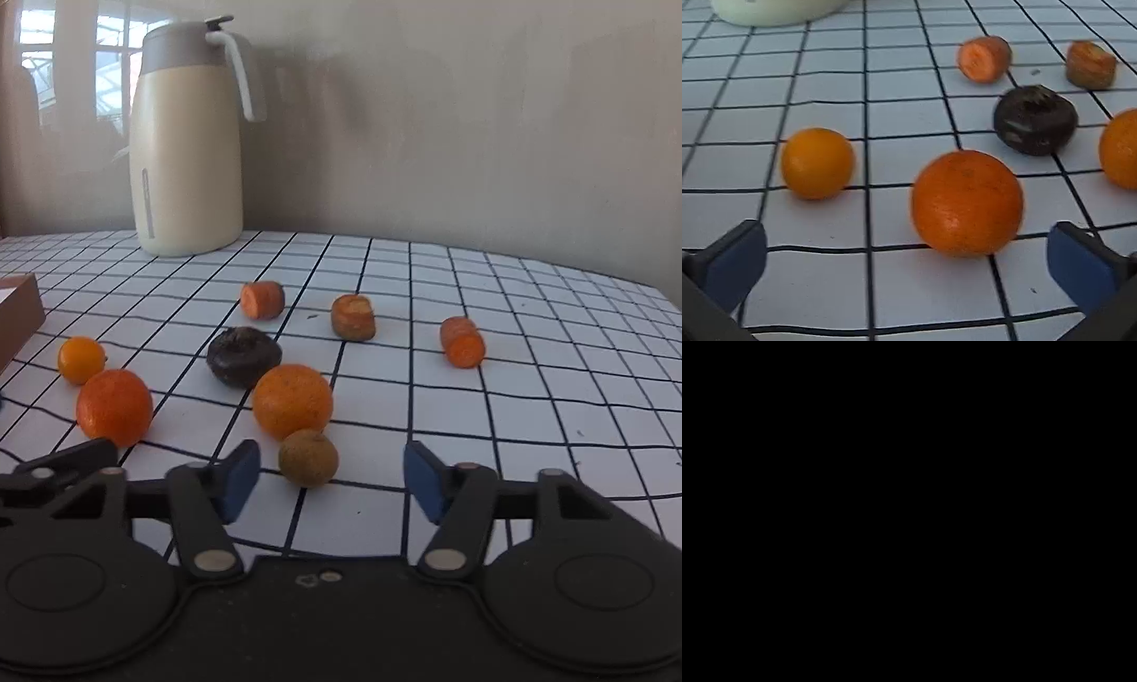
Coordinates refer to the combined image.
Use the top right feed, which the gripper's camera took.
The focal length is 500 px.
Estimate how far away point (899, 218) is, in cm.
20.9
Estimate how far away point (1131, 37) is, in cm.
38.7
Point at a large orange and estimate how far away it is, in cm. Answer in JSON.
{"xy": [966, 204], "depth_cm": 17.0}
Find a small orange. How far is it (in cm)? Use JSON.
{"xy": [818, 162], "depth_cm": 20.7}
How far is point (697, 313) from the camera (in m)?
0.07
